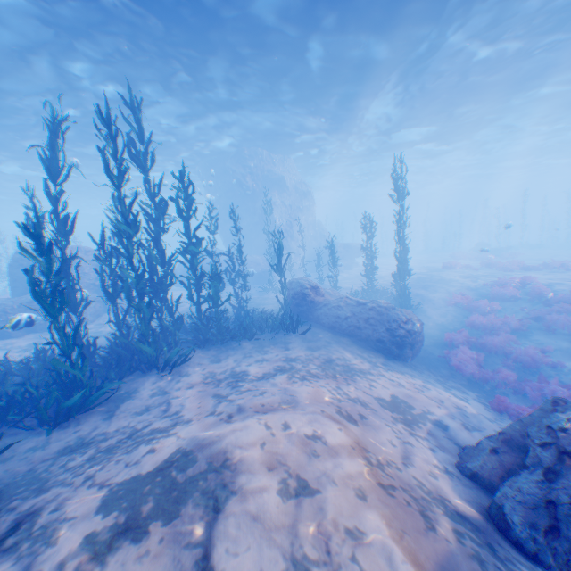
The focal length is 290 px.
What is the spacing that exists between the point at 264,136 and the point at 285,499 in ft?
86.2

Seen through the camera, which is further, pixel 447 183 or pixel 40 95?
pixel 447 183

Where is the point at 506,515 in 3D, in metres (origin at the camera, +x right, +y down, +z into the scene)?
(2.96, 3.08, 3.82)

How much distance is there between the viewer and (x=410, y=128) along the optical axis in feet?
84.0

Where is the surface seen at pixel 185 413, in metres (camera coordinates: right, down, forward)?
(-1.96, 2.49, 5.56)

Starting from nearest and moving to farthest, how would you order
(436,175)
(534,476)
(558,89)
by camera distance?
(534,476), (558,89), (436,175)

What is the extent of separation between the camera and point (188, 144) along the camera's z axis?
25.1m

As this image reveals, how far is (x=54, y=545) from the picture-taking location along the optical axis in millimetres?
2689

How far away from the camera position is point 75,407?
661 cm

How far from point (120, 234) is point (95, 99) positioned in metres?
14.4

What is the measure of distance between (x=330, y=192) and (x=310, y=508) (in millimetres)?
58149

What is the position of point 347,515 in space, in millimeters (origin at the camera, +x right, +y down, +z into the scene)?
(641, 2373, 2949)

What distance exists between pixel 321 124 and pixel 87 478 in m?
25.3

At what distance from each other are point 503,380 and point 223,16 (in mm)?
17957

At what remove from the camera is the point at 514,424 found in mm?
5289

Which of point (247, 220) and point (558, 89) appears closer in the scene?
point (558, 89)

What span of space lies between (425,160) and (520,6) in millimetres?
26628

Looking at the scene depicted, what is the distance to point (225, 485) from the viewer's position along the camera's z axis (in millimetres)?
3080

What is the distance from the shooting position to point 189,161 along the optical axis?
29609 mm

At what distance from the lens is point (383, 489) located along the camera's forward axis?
11.6 feet

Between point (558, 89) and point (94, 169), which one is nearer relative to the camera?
point (558, 89)

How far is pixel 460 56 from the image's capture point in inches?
608

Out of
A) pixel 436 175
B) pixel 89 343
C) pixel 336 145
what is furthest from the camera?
pixel 436 175
